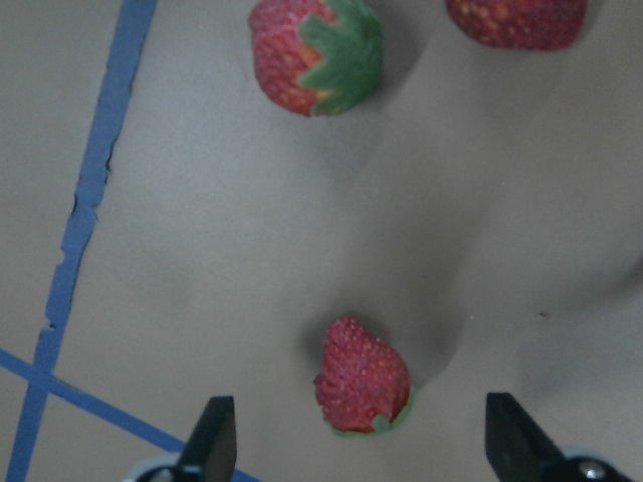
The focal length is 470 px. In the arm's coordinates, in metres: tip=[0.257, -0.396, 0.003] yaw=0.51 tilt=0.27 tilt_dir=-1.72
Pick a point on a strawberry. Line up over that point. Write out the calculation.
Strawberry: pixel (317, 49)
Spot straight below the gripper: (358, 410)
Offset right in the image ≈ -0.006 m
Offset up in the image ≈ 0.114 m
Image right, in the arm's axes = (cos(yaw), sin(yaw)) = (cos(0.51), sin(0.51)) = (0.873, 0.488)
Image up, in the arm's axes = (-sin(yaw), cos(yaw)) = (-0.488, 0.873)
Move = offset right × image right + offset up × image up = -0.006 × (0.873, 0.488) + 0.114 × (-0.488, 0.873) = (-0.061, 0.097) m
Goal = tip + move = (0.257, -0.396) + (-0.061, 0.097) = (0.196, -0.299) m
Length of the move = √((-0.061)² + 0.097²) = 0.115 m
Lined up to begin with (within 0.02 m)? 0.115 ≥ 0.02, so no
